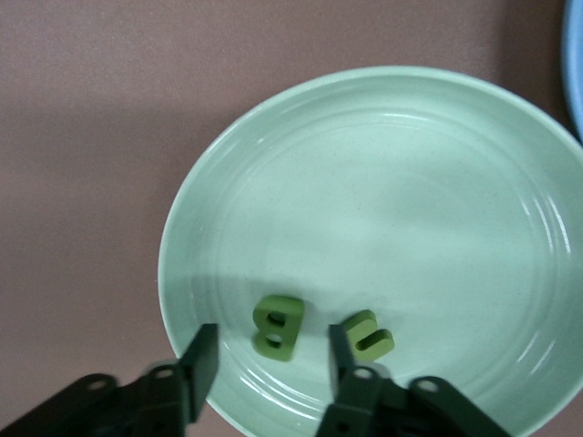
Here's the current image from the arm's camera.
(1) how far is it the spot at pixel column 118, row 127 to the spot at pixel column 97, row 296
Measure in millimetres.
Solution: Approx. 97 millimetres.
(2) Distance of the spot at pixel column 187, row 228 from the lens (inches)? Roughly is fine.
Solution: Approx. 6 inches.
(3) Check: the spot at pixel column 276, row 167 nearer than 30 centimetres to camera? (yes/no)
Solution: Yes.
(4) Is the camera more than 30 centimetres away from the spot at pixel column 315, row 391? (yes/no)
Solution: No.
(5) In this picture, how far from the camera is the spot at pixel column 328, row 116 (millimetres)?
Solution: Approx. 146 millimetres.
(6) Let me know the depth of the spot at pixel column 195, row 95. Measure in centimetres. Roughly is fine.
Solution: Approx. 16 centimetres.
